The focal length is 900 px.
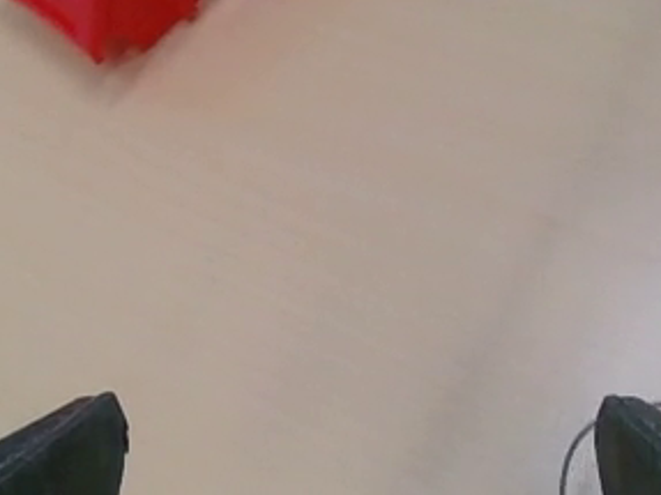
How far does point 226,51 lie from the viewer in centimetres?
47.9

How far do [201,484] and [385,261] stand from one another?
122 mm

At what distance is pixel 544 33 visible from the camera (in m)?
0.427

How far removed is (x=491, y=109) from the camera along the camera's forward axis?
41.5 centimetres

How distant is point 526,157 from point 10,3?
1.070ft

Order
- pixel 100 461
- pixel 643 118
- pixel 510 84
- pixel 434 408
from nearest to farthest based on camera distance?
pixel 100 461, pixel 434 408, pixel 643 118, pixel 510 84

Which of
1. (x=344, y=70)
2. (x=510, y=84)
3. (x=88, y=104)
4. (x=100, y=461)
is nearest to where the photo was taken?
(x=100, y=461)

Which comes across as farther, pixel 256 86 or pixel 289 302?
pixel 256 86

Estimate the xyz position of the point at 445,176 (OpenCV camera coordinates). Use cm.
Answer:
(5.2, -3.2, 40.5)

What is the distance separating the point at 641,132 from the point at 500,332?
0.110 meters

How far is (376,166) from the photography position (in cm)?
41.8

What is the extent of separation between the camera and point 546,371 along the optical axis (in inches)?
13.72

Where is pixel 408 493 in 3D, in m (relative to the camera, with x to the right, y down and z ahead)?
(0.030, 0.095, 0.342)

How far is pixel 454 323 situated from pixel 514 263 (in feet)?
0.118

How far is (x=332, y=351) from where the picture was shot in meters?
0.380

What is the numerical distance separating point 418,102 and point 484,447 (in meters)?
0.170

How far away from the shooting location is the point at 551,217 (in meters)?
0.380

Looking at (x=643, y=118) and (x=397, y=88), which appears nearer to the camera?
(x=643, y=118)

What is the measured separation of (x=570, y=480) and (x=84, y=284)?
0.795ft

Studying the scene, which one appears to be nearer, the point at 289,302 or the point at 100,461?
the point at 100,461

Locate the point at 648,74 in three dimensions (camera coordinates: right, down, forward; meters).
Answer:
(0.142, -0.077, 0.399)

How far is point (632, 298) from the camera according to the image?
1.157ft

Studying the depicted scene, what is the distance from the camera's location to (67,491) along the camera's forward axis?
128 mm
